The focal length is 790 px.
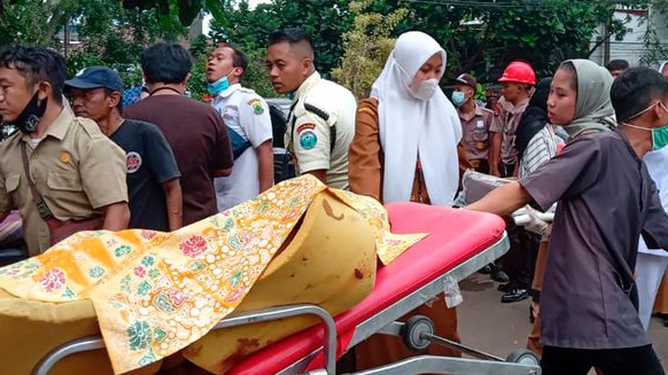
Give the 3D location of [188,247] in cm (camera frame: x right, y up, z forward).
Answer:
(-40, -17, 220)

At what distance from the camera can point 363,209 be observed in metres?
2.49

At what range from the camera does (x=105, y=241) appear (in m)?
2.20

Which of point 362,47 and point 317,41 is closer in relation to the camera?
point 362,47

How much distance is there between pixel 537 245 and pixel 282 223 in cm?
449

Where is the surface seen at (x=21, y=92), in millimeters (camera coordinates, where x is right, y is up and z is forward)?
(-1163, 354, 2977)

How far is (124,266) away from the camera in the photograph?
208 cm

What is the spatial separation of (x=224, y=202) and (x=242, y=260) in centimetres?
260

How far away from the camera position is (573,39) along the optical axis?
2129 cm

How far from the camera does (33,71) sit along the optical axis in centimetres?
299

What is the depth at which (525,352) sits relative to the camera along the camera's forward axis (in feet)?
8.46

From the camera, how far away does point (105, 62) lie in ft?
40.0

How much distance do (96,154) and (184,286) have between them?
1.17 m

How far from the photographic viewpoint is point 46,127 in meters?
3.03

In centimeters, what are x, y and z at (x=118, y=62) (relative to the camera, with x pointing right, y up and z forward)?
(-349, 203, 1296)

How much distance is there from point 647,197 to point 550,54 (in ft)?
64.5

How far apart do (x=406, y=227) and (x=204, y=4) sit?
5.87 feet

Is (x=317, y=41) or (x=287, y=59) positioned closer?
(x=287, y=59)

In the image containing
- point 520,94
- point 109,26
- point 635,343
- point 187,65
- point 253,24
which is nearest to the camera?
point 635,343

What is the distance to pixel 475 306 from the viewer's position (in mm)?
6263

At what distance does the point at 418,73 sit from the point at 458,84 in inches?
177

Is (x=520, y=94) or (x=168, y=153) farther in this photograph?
(x=520, y=94)

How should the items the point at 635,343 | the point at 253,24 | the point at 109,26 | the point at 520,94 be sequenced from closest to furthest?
the point at 635,343
the point at 520,94
the point at 109,26
the point at 253,24
